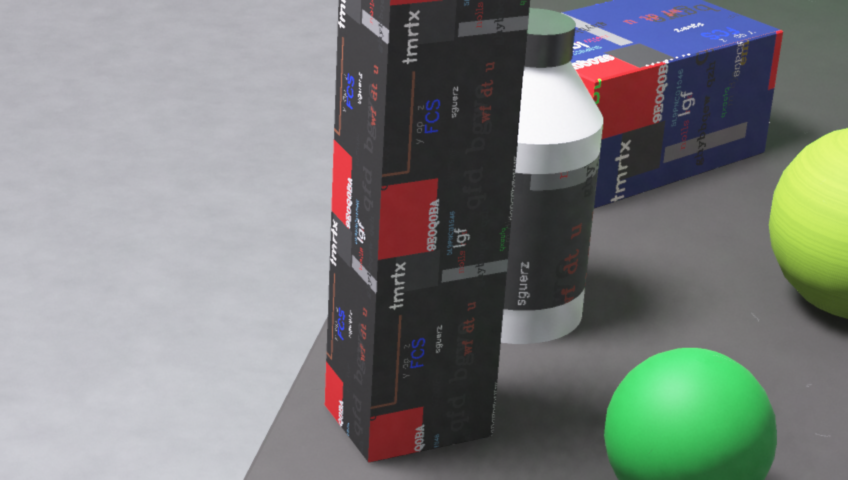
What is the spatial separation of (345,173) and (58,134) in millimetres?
2129

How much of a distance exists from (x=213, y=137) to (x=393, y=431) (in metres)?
2.096

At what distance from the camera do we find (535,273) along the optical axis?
2.176 ft

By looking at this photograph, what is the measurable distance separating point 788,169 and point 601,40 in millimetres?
139

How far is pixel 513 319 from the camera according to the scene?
26.44 inches

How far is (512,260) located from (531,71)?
0.073 meters

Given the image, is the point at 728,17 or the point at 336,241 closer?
the point at 336,241

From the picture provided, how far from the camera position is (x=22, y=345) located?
2.062 meters

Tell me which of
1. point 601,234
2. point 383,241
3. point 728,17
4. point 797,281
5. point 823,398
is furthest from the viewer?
point 728,17

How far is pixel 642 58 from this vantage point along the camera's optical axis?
0.787 metres

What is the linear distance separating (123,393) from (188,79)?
993 mm

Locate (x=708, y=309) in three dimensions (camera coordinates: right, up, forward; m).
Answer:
(0.118, -0.029, 0.711)

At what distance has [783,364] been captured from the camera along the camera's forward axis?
67.4 cm

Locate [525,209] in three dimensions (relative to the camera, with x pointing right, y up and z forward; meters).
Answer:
(0.038, 0.012, 0.650)

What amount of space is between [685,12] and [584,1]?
0.716 ft

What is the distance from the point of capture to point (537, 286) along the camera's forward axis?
2.185 ft

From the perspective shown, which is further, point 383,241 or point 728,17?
point 728,17

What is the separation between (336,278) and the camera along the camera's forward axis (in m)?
0.597

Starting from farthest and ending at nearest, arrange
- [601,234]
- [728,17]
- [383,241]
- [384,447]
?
[728,17] > [601,234] > [384,447] > [383,241]

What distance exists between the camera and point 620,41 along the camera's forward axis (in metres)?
0.806

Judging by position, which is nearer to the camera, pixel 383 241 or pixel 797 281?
pixel 383 241

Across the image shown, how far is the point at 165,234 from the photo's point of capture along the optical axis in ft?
7.702

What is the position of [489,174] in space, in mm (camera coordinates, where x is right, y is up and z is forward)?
(22, 22, 565)
